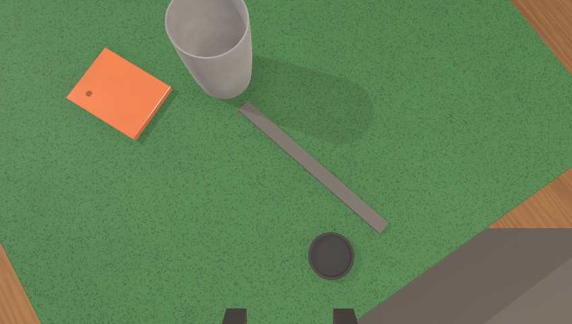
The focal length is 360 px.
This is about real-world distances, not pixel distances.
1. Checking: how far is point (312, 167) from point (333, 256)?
4.1 in
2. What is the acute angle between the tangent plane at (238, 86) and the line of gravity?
4°
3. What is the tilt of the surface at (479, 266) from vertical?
0°
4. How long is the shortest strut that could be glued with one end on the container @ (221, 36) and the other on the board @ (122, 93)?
1.3 in
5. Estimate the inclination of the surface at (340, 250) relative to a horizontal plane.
0°
